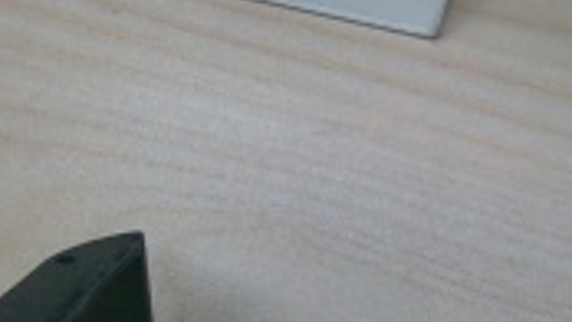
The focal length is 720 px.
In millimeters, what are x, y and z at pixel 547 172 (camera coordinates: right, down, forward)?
(43, 2, 114)

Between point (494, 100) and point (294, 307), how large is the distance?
5.1 centimetres

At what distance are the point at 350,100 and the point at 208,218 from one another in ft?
0.106

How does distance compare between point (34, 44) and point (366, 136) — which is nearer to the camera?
point (366, 136)

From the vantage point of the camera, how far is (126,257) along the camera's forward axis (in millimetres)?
84

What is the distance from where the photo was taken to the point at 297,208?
4.58 inches

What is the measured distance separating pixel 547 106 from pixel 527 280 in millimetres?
34

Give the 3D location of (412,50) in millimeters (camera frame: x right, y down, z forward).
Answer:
(24, -20, 132)

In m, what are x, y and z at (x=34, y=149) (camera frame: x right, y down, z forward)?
(-0.042, -0.002, 0.130)

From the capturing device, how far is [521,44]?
0.130 m

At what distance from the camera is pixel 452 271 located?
0.350ft

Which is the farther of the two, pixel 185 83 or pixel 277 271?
pixel 185 83

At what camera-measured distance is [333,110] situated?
12.6cm

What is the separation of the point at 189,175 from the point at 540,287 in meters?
0.060

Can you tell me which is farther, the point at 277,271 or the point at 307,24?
the point at 307,24

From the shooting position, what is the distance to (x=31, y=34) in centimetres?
14.5

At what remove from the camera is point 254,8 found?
0.142 meters

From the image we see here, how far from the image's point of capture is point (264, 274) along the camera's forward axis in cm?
11.1

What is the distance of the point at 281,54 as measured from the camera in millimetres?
135

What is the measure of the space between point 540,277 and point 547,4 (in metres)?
0.058
